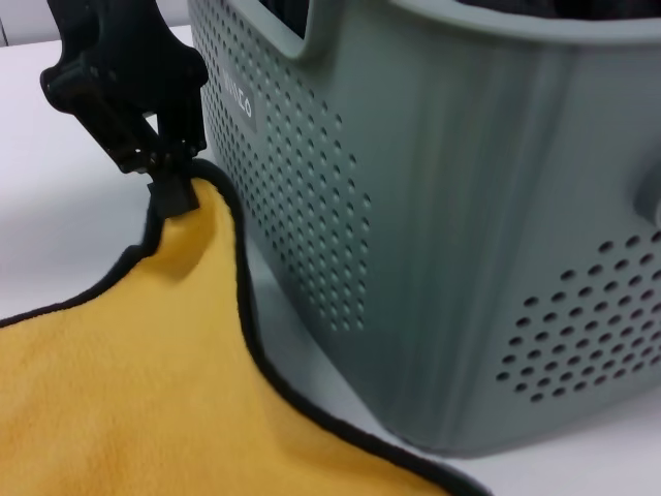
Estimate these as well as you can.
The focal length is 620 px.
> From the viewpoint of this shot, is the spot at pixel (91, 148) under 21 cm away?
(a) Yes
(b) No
b
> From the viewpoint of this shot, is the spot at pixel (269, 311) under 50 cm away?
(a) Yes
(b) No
a
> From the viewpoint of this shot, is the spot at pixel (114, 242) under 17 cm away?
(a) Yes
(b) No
b
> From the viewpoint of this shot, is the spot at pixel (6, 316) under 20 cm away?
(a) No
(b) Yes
a
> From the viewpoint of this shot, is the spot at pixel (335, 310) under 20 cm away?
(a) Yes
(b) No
b
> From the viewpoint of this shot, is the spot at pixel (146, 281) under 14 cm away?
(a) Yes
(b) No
b
